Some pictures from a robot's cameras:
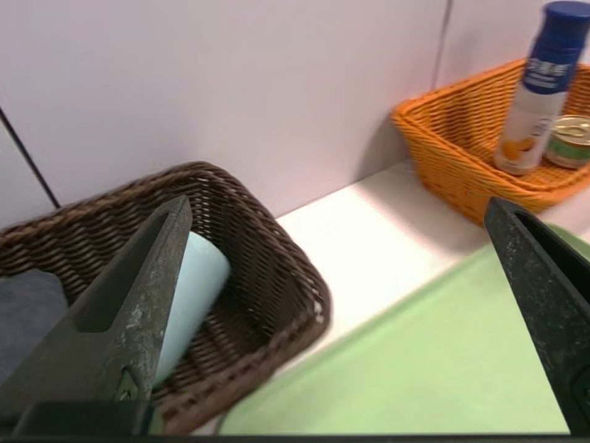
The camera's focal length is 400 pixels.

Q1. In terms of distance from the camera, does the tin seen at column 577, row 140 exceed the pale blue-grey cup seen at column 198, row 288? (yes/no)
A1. Yes

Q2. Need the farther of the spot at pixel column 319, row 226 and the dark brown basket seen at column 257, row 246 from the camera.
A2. The spot at pixel column 319, row 226

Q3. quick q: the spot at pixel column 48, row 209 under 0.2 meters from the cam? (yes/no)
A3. No

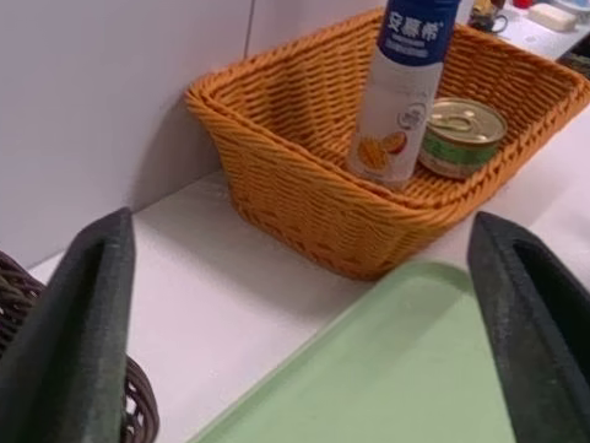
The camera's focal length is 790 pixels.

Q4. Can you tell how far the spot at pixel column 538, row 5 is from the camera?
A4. 1.601 meters

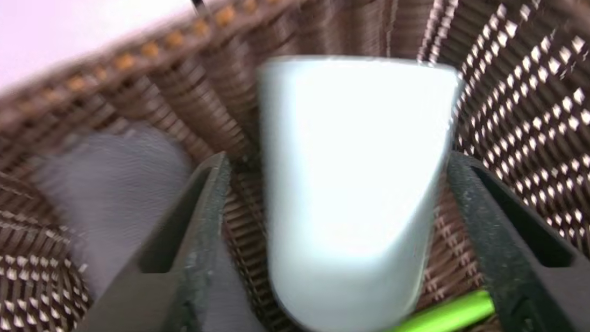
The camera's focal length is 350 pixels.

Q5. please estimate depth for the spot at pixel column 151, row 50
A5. 0.134 meters

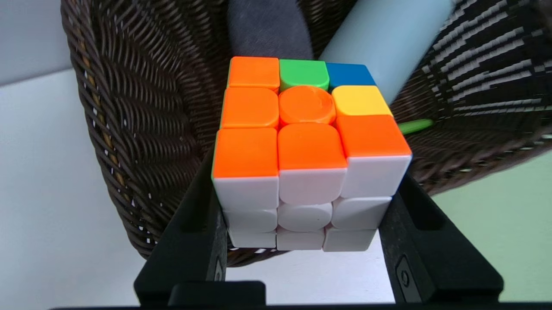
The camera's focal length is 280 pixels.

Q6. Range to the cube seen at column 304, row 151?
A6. 0.080 meters

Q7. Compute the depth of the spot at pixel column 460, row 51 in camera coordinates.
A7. 0.237 meters

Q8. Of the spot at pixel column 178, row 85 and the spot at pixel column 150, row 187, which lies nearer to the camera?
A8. The spot at pixel column 150, row 187

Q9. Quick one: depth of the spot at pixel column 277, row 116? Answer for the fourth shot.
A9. 0.089 meters

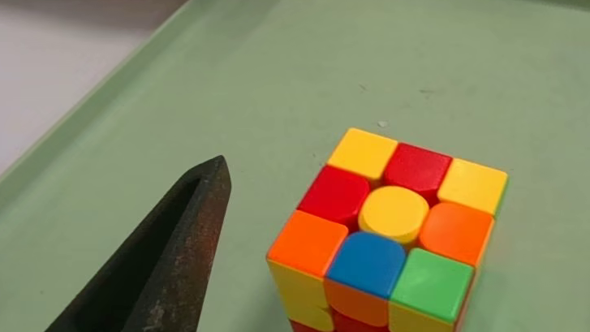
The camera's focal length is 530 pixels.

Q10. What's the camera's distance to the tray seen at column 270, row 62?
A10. 0.295 meters

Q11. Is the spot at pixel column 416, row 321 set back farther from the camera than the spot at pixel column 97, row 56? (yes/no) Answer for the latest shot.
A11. No

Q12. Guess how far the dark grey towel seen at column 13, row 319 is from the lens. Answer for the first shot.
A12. 0.266 meters

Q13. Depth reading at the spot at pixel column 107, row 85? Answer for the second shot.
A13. 0.457 meters

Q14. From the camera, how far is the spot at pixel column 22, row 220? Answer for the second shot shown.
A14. 0.451 meters

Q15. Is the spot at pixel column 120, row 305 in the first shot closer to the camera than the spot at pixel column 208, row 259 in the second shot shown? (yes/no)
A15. Yes

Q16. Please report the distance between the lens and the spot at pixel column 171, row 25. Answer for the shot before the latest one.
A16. 0.215 meters

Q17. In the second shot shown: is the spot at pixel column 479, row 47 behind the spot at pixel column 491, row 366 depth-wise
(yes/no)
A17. Yes

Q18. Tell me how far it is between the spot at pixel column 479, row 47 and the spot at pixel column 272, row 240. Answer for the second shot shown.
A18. 0.262 meters

